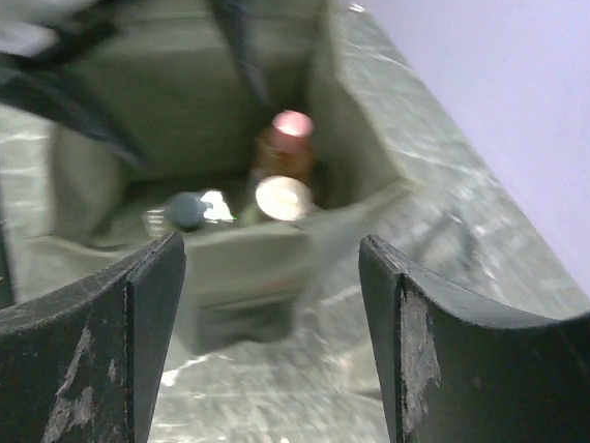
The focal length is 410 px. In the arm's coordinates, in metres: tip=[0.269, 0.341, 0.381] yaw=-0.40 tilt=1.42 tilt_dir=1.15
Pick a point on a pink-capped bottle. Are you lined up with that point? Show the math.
Pink-capped bottle: at (285, 148)
Spot straight below the gripper: (233, 369)
Gap right in the picture ~ 0.030 m
Gap up in the picture ~ 0.182 m
Picture right, in the arm's axes = (cos(yaw), sin(yaw)) = (cos(-0.40), sin(-0.40)) = (0.921, -0.389)
Picture up, in the arm's axes = (-sin(yaw), cos(yaw)) = (0.389, 0.921)
Move = gap right * picture right + gap up * picture up = 0.030 * (0.921, -0.389) + 0.182 * (0.389, 0.921) = (0.098, 0.156) m
Target = tip + move = (0.269, 0.341) + (0.098, 0.156) = (0.367, 0.497) m
Distance to move = sqrt(0.098**2 + 0.156**2) = 0.184 m
Lined up (within 0.02 m)? 0.184 >= 0.02, so no
